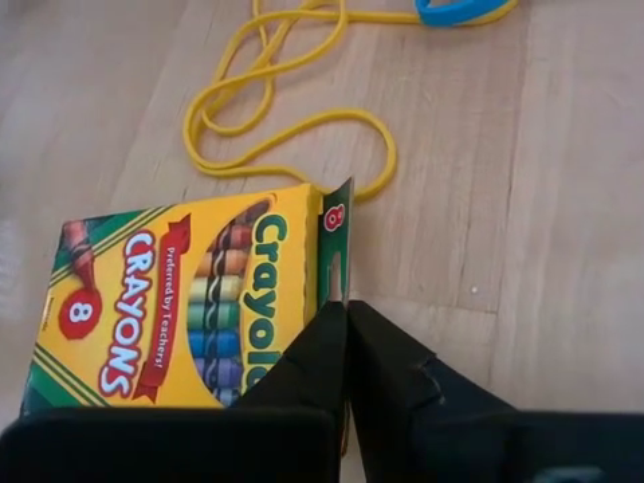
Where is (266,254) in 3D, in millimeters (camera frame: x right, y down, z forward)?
(-16, 4, 120)

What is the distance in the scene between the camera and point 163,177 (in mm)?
161

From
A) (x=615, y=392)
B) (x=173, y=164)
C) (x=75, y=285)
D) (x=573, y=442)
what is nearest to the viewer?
(x=573, y=442)

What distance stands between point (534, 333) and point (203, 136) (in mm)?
128

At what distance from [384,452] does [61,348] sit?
4.38 inches

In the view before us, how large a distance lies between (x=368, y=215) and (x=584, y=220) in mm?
55

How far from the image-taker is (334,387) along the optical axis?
6.4 centimetres

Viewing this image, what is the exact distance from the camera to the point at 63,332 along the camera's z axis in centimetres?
13.4

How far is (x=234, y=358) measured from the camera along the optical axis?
0.370 feet

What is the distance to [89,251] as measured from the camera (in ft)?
0.466

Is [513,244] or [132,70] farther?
[132,70]

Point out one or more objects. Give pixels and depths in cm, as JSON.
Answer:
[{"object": "yellow crayon box", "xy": [177, 309], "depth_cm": 12.3}]

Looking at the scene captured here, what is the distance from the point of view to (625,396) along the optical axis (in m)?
0.096

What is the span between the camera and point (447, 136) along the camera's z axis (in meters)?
0.131

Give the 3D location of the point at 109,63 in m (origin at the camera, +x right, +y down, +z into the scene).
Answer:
(-0.100, -0.083, 0.198)

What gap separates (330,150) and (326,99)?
0.068 ft

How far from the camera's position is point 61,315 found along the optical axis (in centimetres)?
13.7

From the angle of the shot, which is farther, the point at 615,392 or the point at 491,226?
the point at 491,226
